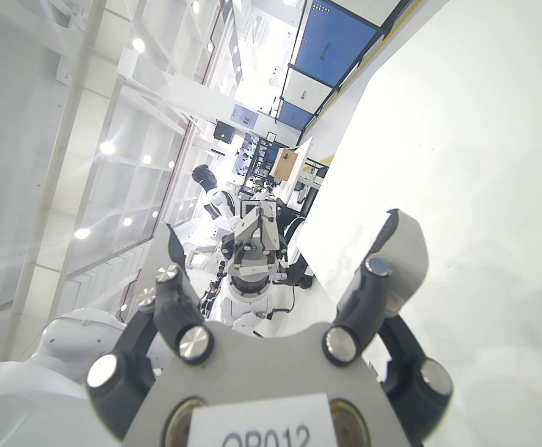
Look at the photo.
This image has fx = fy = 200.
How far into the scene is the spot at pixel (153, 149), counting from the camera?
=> about 175.6 inches
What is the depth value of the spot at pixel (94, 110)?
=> about 108.9 inches
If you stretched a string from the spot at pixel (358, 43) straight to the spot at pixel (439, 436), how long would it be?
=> about 138.9 inches
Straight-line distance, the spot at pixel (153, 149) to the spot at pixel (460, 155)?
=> about 213.7 inches
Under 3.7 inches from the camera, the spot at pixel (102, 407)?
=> yes
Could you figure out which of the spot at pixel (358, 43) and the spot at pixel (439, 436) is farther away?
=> the spot at pixel (358, 43)
